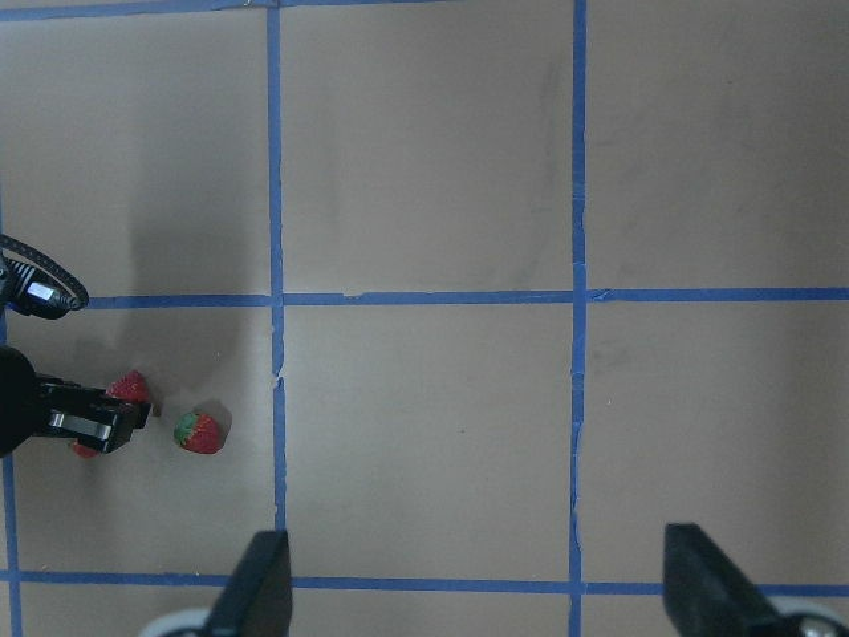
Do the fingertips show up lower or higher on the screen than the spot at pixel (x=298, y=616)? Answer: higher
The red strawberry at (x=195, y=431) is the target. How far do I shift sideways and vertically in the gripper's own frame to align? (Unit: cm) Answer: left: 19.5cm / down: 6.2cm
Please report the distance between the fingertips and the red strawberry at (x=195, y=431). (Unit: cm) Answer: 37.4cm
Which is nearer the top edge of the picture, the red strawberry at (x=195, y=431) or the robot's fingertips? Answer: the red strawberry at (x=195, y=431)
